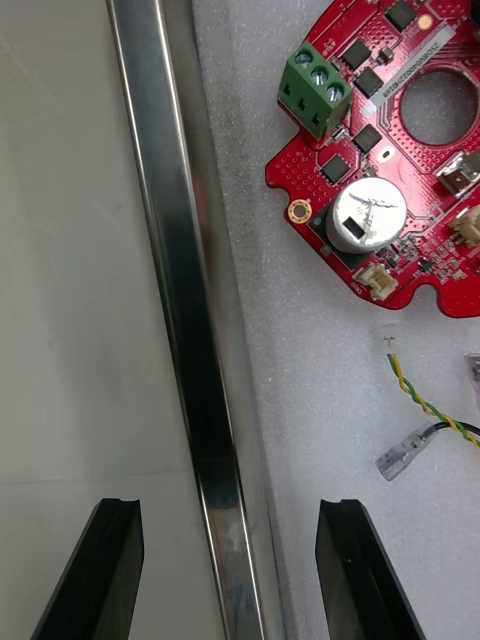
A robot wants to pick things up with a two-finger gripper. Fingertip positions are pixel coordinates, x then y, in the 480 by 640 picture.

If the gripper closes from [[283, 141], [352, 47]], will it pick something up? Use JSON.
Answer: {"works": true}

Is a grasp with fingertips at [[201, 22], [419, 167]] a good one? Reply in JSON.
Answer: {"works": false, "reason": "blocked"}

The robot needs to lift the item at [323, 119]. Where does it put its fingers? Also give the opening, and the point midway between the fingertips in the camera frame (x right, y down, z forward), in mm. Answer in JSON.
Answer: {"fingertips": [[266, 142], [365, 39]], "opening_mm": 32, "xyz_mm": [20, -55, 96]}

